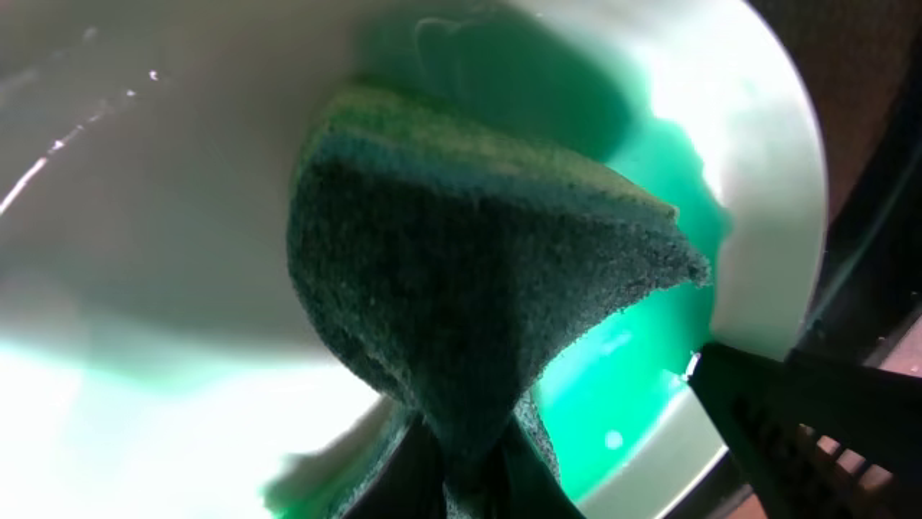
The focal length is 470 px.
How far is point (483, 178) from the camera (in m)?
0.069
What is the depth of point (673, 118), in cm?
9.2
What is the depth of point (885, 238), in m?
0.140
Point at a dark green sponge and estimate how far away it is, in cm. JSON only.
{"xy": [476, 274], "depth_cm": 7.0}
